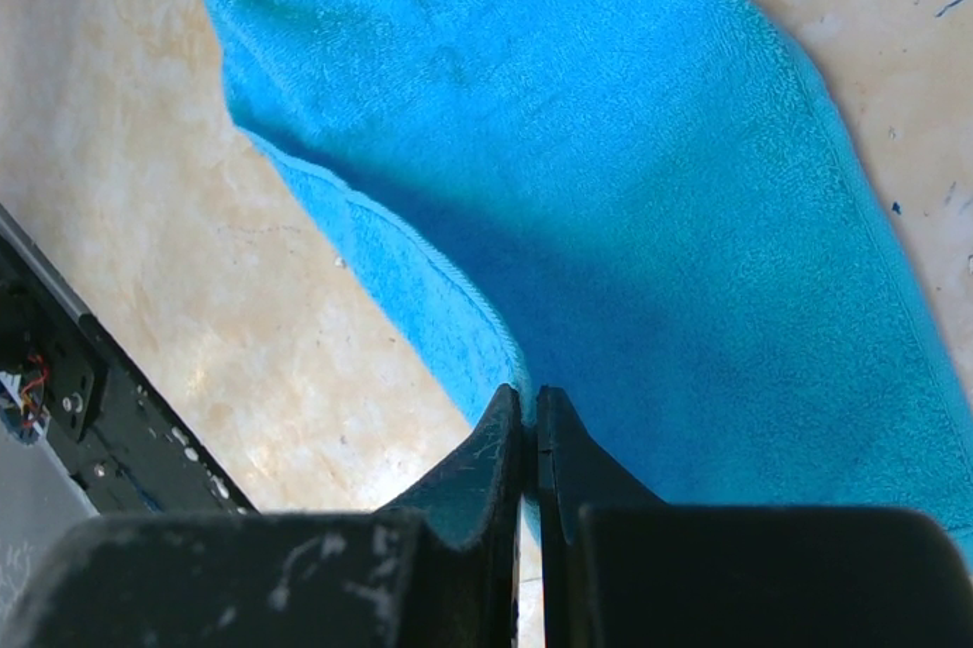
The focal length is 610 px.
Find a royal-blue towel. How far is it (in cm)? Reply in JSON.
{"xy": [555, 144], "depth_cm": 22.6}
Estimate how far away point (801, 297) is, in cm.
19.2
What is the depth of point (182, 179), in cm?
34.8
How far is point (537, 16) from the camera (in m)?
0.22
